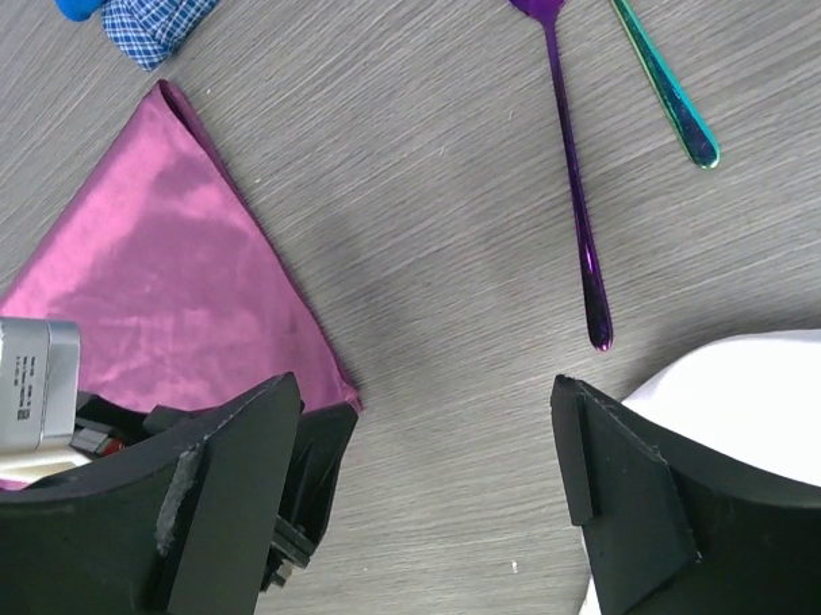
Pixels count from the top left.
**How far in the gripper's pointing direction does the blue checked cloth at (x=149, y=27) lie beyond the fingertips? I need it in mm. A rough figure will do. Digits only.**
246

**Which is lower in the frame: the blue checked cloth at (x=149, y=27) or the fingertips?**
the fingertips

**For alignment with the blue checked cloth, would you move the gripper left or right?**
left

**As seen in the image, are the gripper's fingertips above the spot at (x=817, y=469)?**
yes

